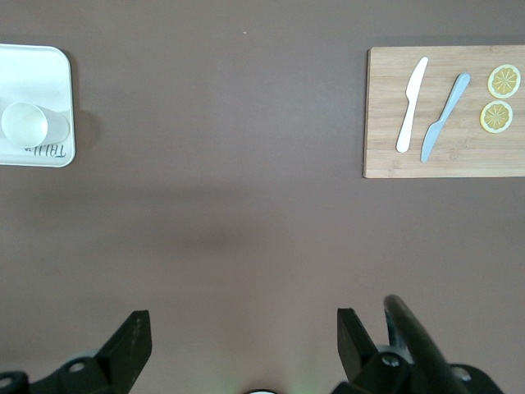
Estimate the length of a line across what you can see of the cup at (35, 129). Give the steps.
Physical size ≈ 7.3 cm
Opposite edges: (35, 105), (35, 146)
Size in pixels = 146 - 105 = 41 px
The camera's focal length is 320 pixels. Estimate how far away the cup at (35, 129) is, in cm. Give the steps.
Depth = focal length × physical size / size in pixels = 320 × 7.3 / 41 = 57.0 cm
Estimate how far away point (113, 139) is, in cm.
61.0
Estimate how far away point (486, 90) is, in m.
0.582
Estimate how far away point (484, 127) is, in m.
0.594
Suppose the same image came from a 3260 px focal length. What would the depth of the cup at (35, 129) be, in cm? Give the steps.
Depth = focal length × physical size / size in pixels = 3260 × 7.3 / 41 = 580.4 cm
